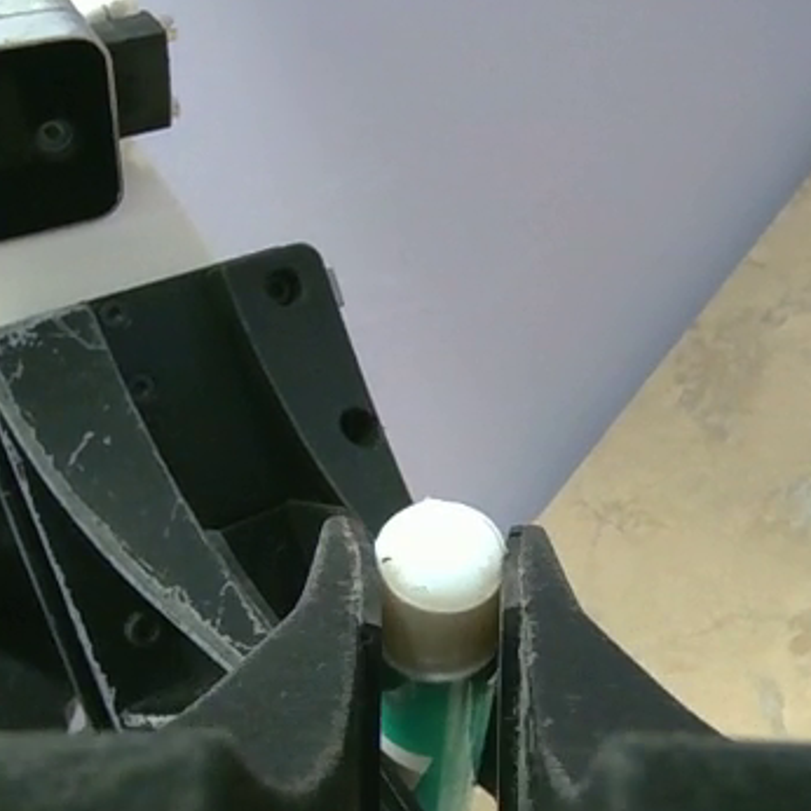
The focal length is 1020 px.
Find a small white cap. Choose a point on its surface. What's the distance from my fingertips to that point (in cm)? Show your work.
Where the fingertips would meet: at (444, 618), depth ≈ 14.8 cm
Small white cap: at (441, 542), depth ≈ 12.9 cm
Forward = object depth − fingertip depth = 12.9 − 14.8 = -1.9 cm
Right of the fingertips ≈ 0.0 cm
Down from the fingertips ≈ -1.3 cm
Straight-line distance = √(forward² + right² + down²) = √((-1.9)² + 0.0² + (-1.3)²) = 2.3 cm
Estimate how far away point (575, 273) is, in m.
0.771
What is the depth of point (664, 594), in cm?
61.5
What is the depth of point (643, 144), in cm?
76.1
